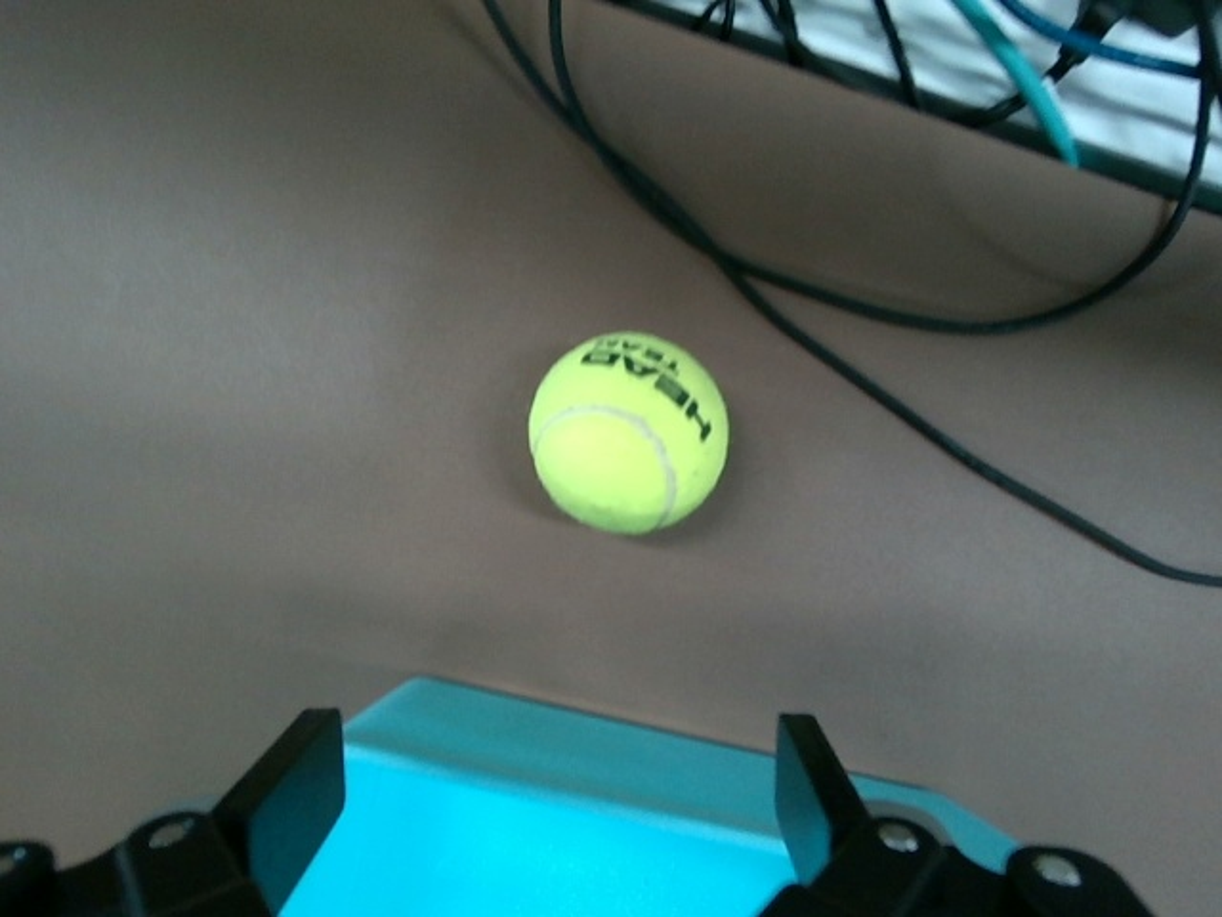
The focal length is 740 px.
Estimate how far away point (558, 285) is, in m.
0.285
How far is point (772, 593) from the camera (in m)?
0.287
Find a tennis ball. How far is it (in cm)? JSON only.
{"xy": [631, 425], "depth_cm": 22.4}
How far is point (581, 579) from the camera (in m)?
0.282
